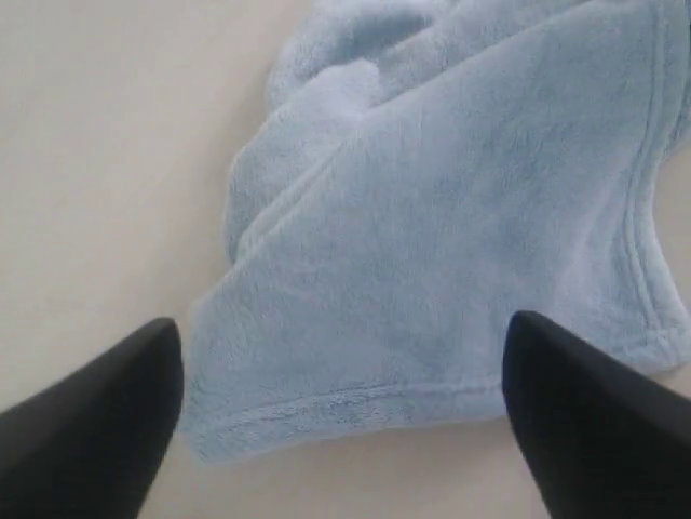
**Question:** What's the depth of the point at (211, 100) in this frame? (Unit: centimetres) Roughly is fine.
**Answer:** Around 35 cm.

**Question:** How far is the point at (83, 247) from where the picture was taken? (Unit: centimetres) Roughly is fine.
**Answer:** Depth: 33 cm.

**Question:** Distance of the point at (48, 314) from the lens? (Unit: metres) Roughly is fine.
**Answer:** About 0.32 m.

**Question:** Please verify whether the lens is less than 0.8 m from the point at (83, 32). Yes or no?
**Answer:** Yes

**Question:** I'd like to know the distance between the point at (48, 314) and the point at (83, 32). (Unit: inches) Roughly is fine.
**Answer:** Somewhere around 8 in.

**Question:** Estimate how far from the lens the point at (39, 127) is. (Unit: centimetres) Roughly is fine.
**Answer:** The camera is 37 cm from the point at (39, 127).

